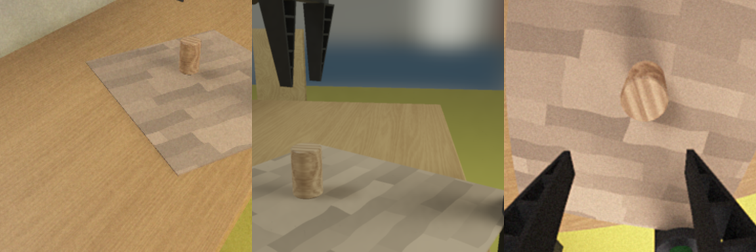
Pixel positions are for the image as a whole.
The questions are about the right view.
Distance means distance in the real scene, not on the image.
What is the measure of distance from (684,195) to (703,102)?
0.454 ft

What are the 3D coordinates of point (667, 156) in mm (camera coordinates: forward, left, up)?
(287, -46, -37)

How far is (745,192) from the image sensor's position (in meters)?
0.309

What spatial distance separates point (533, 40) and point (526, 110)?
0.088 metres

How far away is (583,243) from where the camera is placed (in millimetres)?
1415

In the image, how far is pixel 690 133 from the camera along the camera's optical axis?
10.63 inches

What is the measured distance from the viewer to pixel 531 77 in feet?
0.835

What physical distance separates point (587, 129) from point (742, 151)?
0.637 ft

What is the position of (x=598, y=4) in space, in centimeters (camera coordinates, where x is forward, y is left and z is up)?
(21.3, 3.3, 12.0)

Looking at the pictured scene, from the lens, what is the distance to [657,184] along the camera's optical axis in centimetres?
31.0

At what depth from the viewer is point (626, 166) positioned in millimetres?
299

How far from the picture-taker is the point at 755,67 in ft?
0.739

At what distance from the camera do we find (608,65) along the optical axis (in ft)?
0.794
